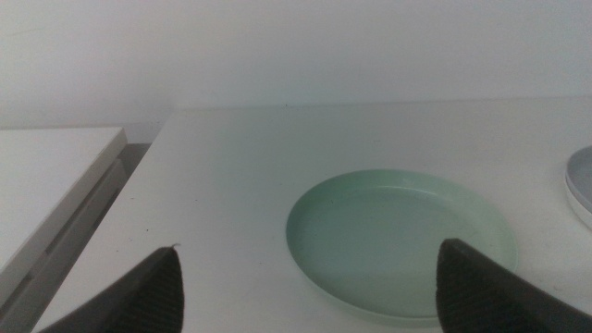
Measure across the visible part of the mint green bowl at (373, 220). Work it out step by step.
Physical span: about 18.7 cm
Edge pixels: (289, 248), (515, 248)
Span in pixels = 515 - 289 = 226 px
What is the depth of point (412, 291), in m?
0.322
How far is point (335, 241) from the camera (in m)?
0.374
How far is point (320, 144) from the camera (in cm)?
53.0
